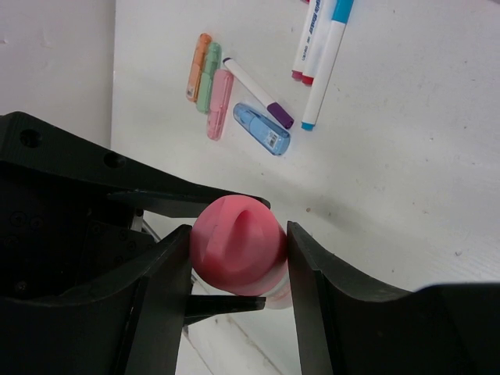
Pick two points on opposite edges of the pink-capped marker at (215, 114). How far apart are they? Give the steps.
True span ~ 8.3 cm
Endpoints: (211, 139), (225, 70)
Apparent span = sqrt((225 - 211)**2 + (139 - 70)**2) = 70 px
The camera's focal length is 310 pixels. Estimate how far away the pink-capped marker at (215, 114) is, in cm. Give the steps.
Depth = focal length * true span / apparent span = 310 * 8.3 / 70 = 36.8 cm
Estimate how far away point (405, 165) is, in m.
0.23
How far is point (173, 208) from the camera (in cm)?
15.9
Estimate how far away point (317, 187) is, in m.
0.29
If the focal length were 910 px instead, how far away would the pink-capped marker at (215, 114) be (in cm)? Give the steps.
Depth = focal length * true span / apparent span = 910 * 8.3 / 70 = 107.9 cm
